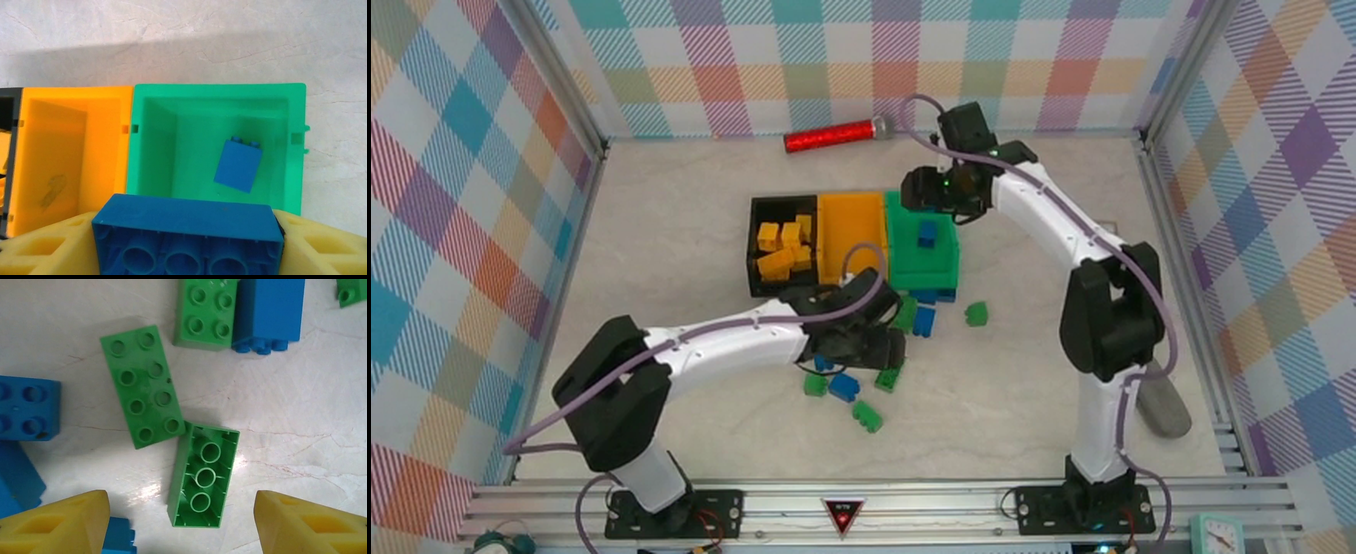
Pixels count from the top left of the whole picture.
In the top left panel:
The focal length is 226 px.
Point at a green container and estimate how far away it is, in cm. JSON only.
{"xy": [152, 120], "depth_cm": 18.5}
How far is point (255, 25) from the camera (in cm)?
22.5
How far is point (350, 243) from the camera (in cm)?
6.6
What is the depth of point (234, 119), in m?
0.224
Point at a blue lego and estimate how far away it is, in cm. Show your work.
Location: (187, 220)
Edge pixels: (94, 234), (282, 234)
Size in the image = 282 − 94 = 188 px
Real size ≈ 6.4 cm
Distance from the camera = focal length × real size ÷ size in the image = 226 × 6.4 ÷ 188 = 7.7 cm
